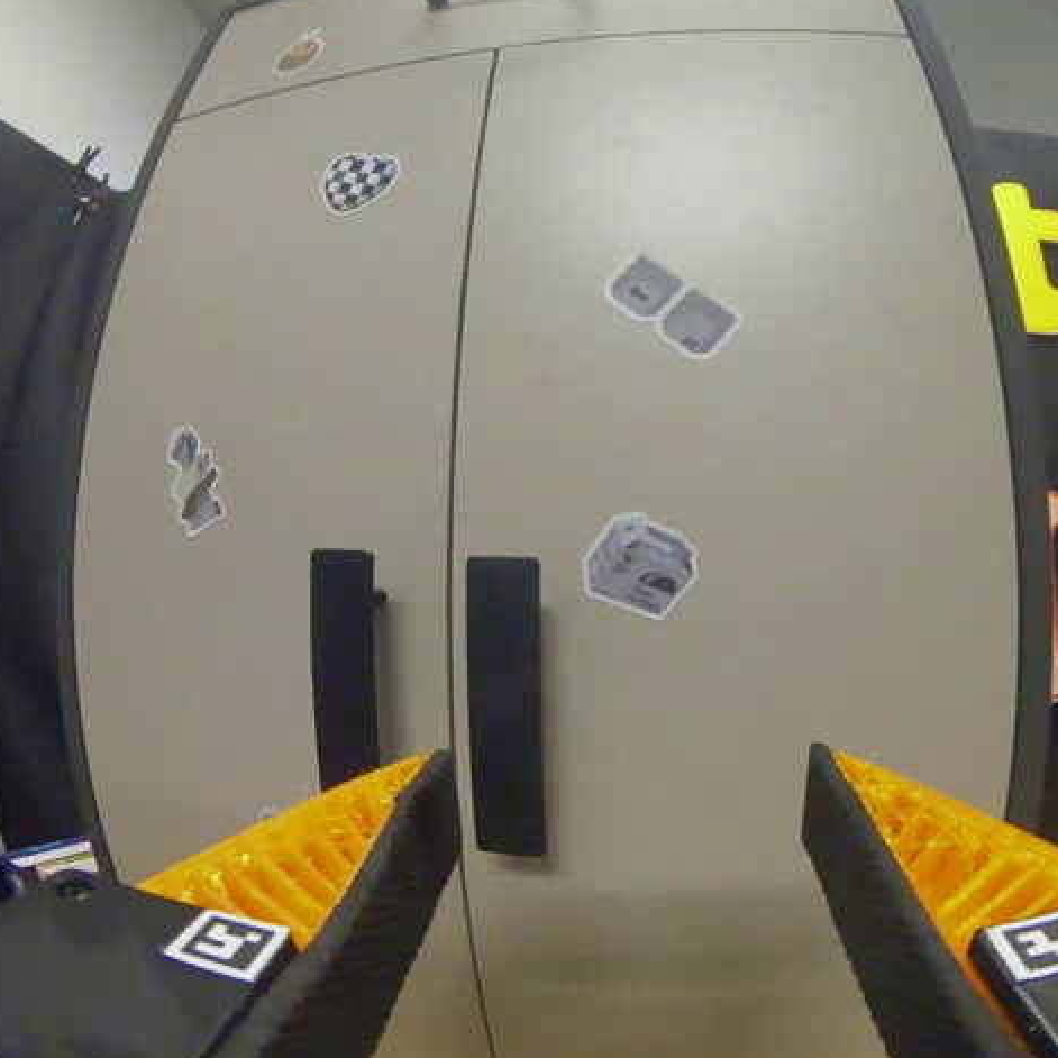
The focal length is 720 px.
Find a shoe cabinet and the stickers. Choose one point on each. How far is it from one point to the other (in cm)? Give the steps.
Shoe cabinet: pixel (540, 529), depth ≈ 30.6 cm
Stickers: pixel (636, 562), depth ≈ 29.7 cm
Gap across the image ≈ 4.4 cm
Depth gap = 30.6 − 29.7 = 0.9 cm
Distance = √(gap across the image² + depth gap²) = √(4.4² + 0.9²) = 4.5 cm
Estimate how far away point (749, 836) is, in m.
0.265
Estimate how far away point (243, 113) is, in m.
0.394
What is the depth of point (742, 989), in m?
0.244
